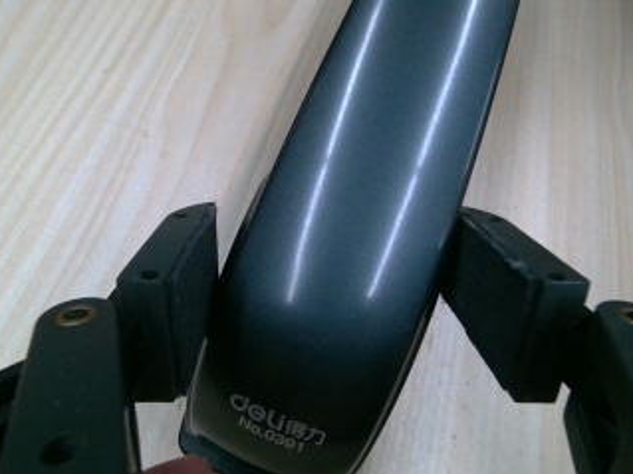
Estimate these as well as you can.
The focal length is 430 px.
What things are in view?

A dark, glossy Deli stapler between two black gripper jaws, over a pale wood-grain surface.

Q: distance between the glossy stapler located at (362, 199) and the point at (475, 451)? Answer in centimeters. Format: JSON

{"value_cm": 9.5}

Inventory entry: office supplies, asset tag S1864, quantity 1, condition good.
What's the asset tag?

S1864

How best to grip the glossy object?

Firmly, by its two long sides

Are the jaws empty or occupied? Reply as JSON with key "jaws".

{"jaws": "occupied"}

